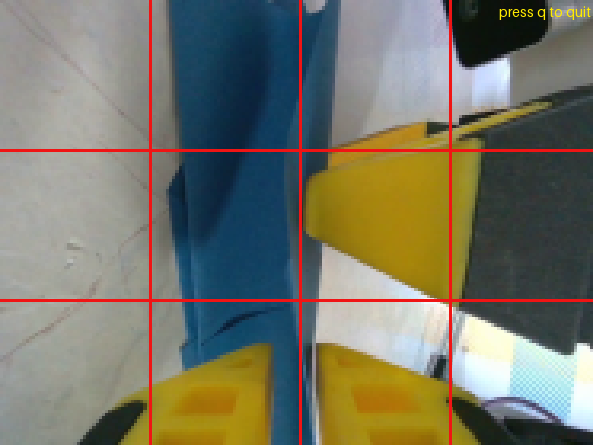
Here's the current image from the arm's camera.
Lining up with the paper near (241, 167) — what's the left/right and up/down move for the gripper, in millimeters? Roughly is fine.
15 millimeters to the left, 41 millimeters up
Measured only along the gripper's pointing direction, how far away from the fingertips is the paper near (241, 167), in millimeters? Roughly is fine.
35 millimeters
